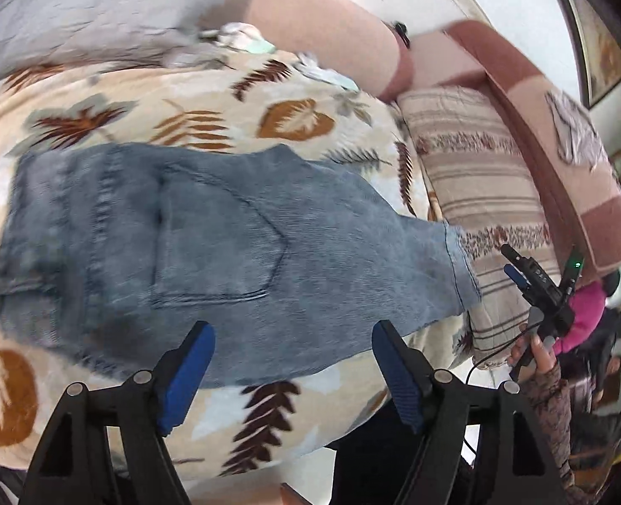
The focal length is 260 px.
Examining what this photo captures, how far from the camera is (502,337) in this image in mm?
367

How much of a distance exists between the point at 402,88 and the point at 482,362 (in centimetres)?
74.6

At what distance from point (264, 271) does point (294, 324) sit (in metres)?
0.052

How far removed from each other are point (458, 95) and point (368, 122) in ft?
1.119

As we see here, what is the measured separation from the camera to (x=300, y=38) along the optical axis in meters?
0.443

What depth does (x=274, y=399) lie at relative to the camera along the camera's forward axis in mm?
208

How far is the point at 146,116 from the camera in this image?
0.230 m

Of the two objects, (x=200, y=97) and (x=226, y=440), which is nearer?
(x=226, y=440)

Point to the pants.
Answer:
(205, 249)

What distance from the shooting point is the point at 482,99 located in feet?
1.800

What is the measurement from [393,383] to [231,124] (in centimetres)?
33.5

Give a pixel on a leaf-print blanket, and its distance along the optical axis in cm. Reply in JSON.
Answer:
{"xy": [205, 110], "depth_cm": 28.3}

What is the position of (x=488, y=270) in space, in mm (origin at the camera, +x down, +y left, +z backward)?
(34, -349, -418)

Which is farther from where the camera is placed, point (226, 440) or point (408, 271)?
point (408, 271)

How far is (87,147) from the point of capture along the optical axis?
17.8 centimetres

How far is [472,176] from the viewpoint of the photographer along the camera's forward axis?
485 millimetres

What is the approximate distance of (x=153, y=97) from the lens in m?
0.243

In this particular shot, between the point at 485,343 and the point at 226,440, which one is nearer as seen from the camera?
the point at 226,440

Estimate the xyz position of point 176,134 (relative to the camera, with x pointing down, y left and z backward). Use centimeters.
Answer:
(-13.7, 15.3, -24.7)
